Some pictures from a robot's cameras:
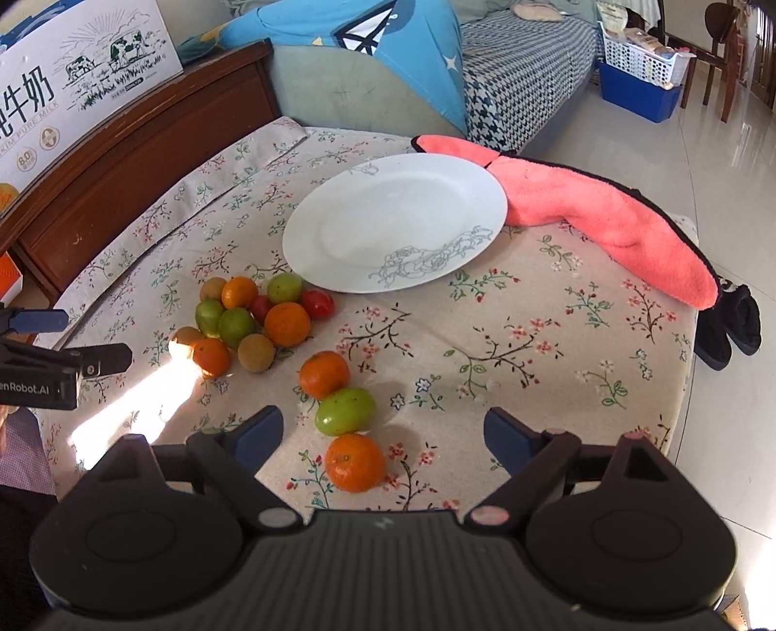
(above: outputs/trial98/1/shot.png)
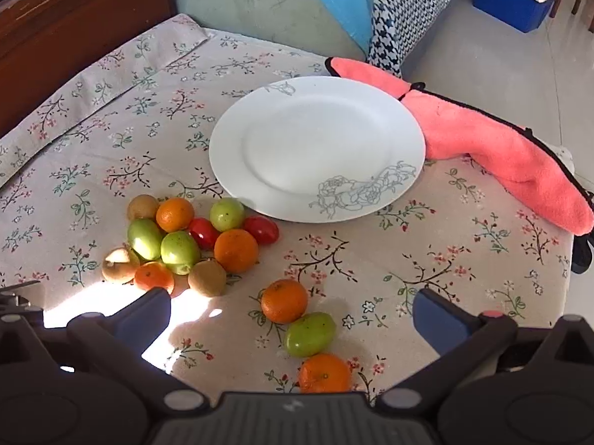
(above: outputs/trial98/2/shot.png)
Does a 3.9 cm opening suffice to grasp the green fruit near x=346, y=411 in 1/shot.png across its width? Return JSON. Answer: {"result": true}
